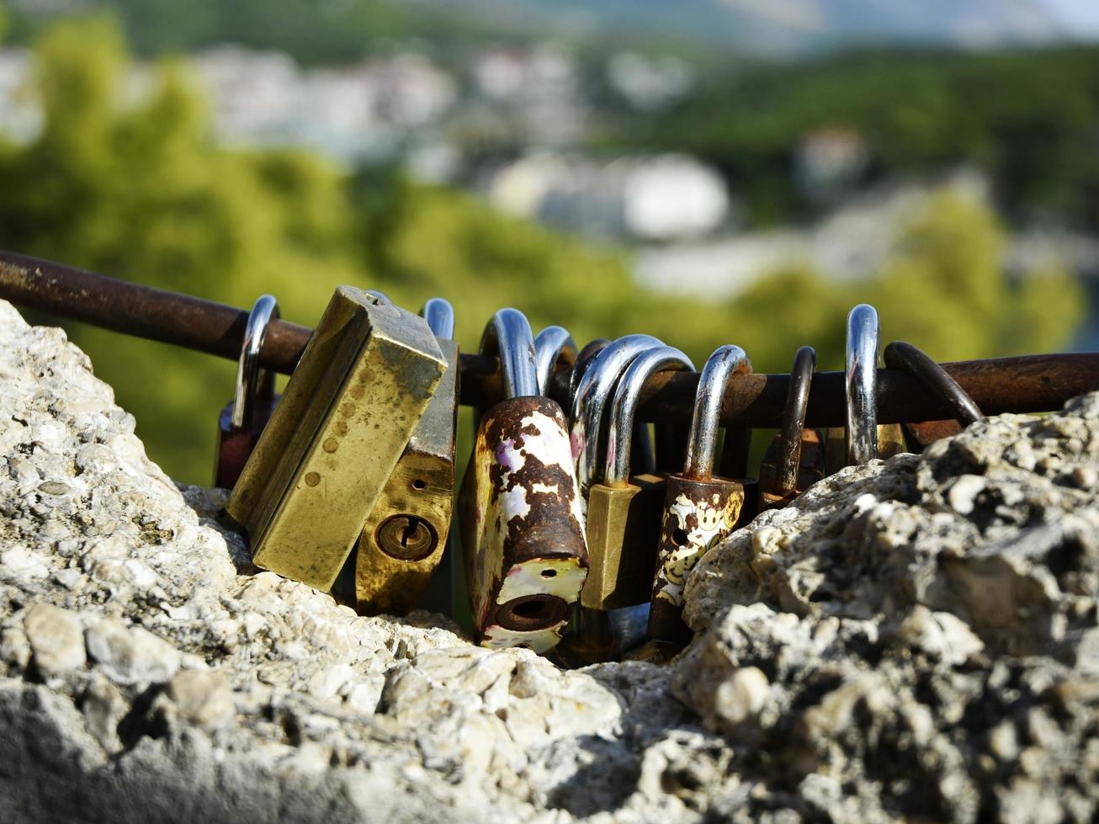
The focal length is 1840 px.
1. how long the gold padlock at column 415, row 496 is? (Unit: mm) Roughly is fine. Just the number.
63
2. real length of the padlock at column 521, row 505? (Unit: mm) Roughly is fine. Just the number.
68
3. What is the longest dimension of the lock body at column 336, row 435? (Unit: mm) Roughly is fine. Just the number.
56
4. What's the camera's distance to the lock body at column 336, row 435? (Unit: mm) Roughly is fine. Just the number.
351
